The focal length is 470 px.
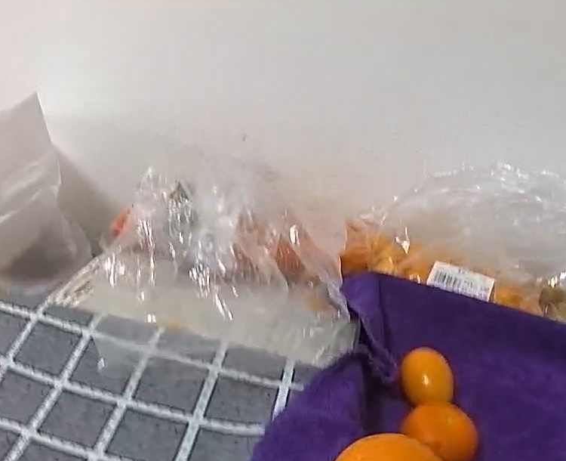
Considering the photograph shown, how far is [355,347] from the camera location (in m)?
0.251

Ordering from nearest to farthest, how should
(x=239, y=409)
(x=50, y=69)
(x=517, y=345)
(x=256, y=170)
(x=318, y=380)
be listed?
(x=318, y=380)
(x=239, y=409)
(x=517, y=345)
(x=256, y=170)
(x=50, y=69)

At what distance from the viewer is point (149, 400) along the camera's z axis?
0.234 m

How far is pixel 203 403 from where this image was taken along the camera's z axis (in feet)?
0.778

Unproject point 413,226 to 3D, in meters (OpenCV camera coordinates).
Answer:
(0.121, -0.006, 0.423)

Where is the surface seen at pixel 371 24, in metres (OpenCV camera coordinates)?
(0.078, -0.222, 0.454)

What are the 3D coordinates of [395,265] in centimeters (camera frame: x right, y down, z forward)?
(10.1, 3.1, 40.9)

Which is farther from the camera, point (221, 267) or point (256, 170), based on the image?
point (256, 170)

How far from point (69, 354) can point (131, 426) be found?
6.9cm

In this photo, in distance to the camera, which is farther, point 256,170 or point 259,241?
point 256,170

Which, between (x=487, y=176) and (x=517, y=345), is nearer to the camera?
(x=517, y=345)

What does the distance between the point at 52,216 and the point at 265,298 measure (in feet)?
0.962

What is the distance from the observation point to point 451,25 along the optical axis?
43.5 centimetres

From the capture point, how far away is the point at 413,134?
0.473m

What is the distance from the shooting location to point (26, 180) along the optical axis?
0.427 metres

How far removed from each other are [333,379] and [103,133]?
0.462m

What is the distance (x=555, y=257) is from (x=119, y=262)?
39.8 cm

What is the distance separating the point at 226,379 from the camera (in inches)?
10.07

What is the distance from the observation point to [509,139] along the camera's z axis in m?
0.450

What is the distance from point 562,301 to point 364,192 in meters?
0.235

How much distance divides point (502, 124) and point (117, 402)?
43.7 centimetres

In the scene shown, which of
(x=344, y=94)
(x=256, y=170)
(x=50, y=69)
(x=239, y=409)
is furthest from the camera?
(x=50, y=69)

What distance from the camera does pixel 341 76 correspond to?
1.557 ft
